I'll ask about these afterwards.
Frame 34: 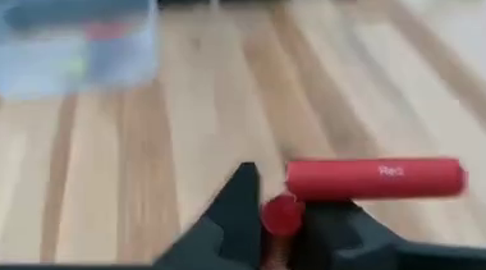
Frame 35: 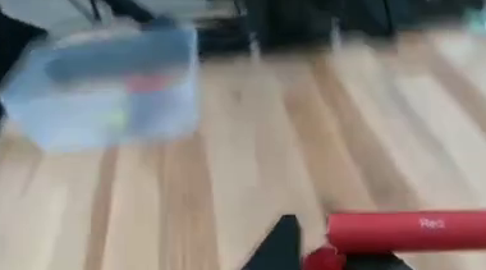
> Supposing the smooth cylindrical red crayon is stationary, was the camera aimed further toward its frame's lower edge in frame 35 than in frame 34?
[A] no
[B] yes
[A] no
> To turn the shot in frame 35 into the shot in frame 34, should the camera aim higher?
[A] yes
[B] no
[B] no
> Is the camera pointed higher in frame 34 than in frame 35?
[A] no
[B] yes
[A] no
